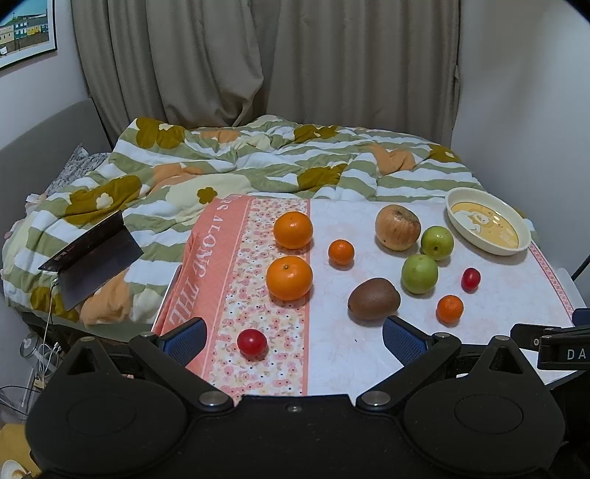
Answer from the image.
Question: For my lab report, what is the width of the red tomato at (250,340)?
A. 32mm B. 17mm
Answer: A

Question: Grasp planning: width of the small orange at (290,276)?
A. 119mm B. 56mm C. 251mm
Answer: B

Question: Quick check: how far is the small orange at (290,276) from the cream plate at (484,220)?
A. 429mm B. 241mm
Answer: A

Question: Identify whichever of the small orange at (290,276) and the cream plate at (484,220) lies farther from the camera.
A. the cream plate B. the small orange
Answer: A

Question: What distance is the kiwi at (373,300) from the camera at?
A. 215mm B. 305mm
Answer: B

